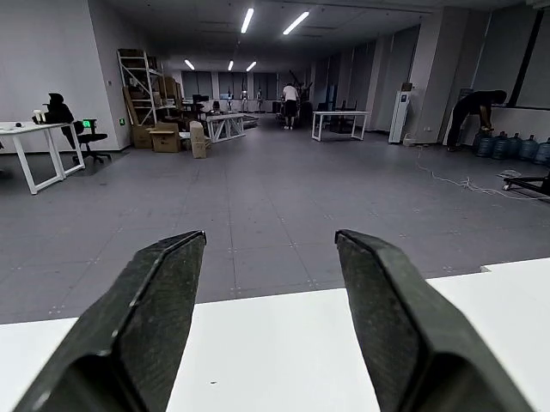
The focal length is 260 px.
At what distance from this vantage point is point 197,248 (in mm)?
95

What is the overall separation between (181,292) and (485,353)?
0.075 m

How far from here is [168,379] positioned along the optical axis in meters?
0.069

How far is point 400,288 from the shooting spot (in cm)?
6.0

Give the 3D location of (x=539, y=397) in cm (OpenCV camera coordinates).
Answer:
(34.3, 22.7, 32.2)

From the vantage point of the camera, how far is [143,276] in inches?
2.52

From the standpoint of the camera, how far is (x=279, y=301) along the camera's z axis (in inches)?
18.50

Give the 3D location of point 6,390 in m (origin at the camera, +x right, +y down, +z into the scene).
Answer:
(-0.336, 0.212, 0.315)

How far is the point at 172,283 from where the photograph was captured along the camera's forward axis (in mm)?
73

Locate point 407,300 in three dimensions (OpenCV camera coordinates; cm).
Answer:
(2.9, 1.7, 5.7)

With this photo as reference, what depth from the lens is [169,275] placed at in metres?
0.072

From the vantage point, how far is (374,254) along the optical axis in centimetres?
7.0

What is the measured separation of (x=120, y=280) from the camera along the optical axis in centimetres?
6.3
